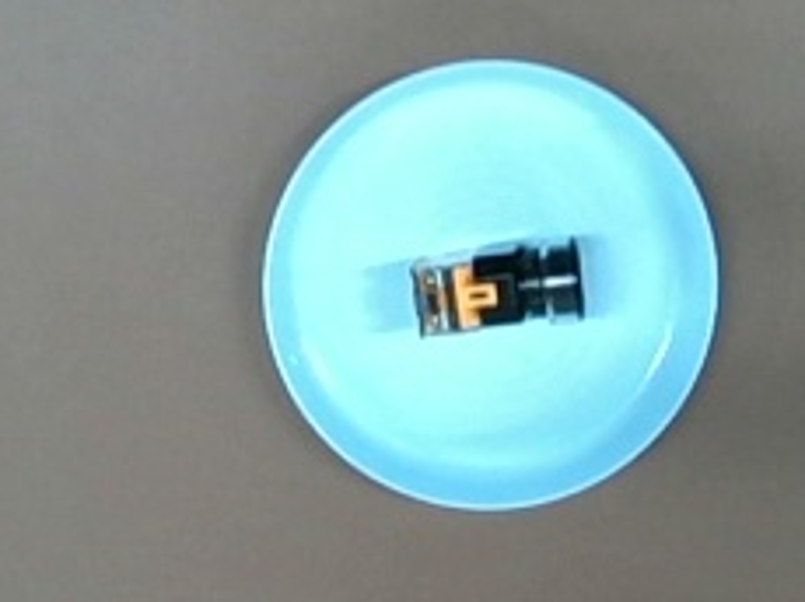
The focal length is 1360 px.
(1) To drag the orange switch across to the light blue plate at (393,393), does it go up or down in the image? Answer in JSON.
Solution: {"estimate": "down"}
(2) Compared with 3 inches, is the light blue plate at (393,393) narrower? Answer in JSON.
Solution: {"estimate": false}
